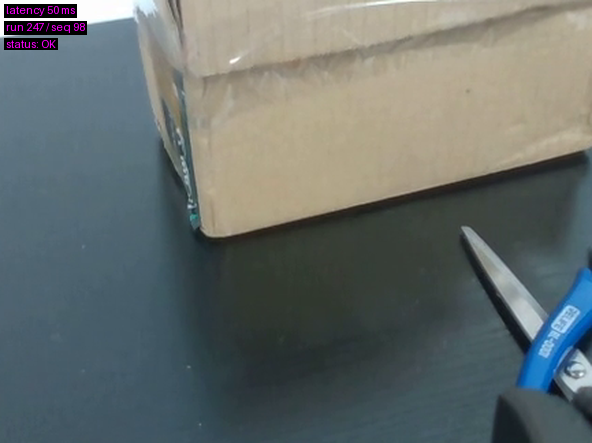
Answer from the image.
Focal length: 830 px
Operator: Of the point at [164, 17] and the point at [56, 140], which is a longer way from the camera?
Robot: the point at [56, 140]
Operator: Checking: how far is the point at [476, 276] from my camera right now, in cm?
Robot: ~34.1 cm
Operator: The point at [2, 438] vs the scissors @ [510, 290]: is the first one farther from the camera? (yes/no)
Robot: no
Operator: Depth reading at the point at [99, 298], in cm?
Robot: ~33.3 cm
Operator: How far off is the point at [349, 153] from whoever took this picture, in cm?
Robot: ~35.8 cm
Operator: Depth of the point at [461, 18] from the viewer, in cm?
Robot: ~33.1 cm
